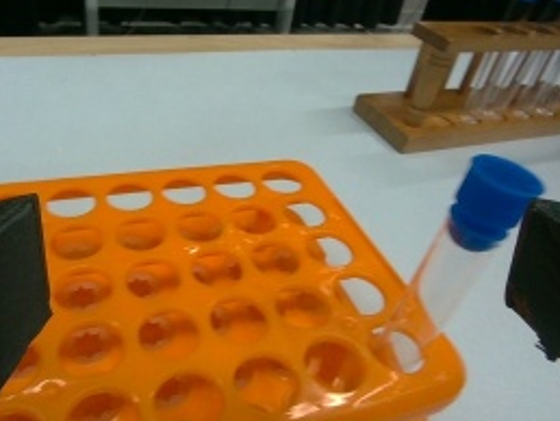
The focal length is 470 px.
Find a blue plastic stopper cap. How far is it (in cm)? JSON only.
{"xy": [498, 189], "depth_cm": 10.4}
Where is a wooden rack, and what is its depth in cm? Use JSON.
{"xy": [415, 116], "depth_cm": 34.4}
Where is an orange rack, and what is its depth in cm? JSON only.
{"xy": [205, 352], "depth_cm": 13.7}
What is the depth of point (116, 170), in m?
0.284
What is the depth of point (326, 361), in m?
0.148
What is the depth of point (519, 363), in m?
0.211
